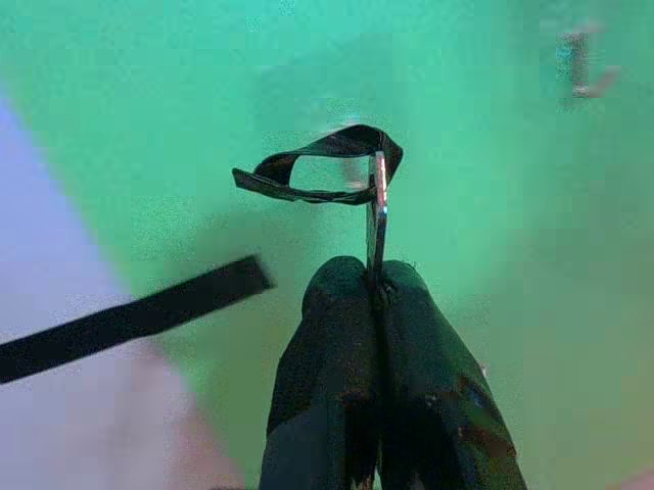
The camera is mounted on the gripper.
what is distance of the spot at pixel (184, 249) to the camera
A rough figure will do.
I'd say 14 centimetres.
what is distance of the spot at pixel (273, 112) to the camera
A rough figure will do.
I'd say 13 centimetres.
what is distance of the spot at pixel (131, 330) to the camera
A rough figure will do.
I'd say 15 centimetres.
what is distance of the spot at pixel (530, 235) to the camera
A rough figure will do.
I'd say 17 centimetres.
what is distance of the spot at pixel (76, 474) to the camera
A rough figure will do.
I'd say 17 centimetres.
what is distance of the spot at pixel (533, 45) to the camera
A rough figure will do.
I'd say 14 centimetres.
